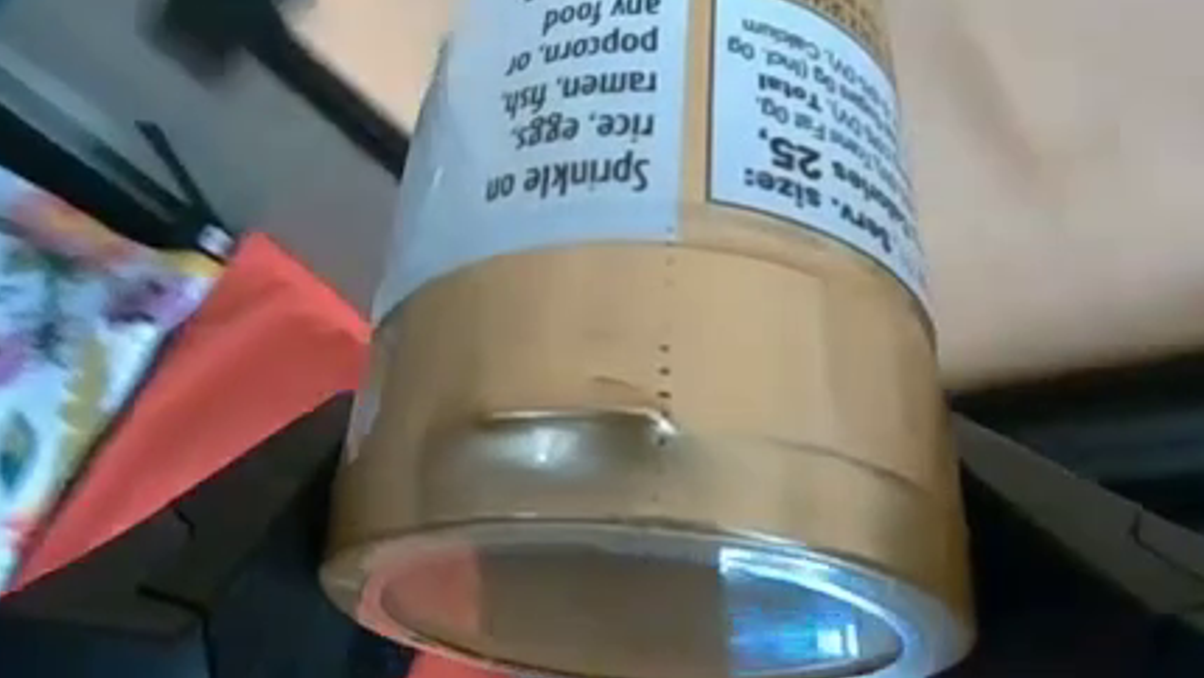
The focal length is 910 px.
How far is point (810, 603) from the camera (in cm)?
7.6
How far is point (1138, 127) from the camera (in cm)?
16.7
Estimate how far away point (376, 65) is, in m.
0.218
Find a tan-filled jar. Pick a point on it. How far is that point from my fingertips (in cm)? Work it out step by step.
Where the fingertips would meet: at (630, 425), depth ~ 10.9 cm
Tan-filled jar: at (645, 502), depth ~ 6.3 cm
Ahead = object depth - fingertip depth = 6.3 - 10.9 = -4.6 cm
Right of the fingertips ~ -0.3 cm
Down from the fingertips ~ -0.3 cm
Total distance = sqrt(ahead**2 + right**2 + down**2) = sqrt((-4.6)**2 + (-0.3)**2 + (-0.3)**2) = 4.6 cm
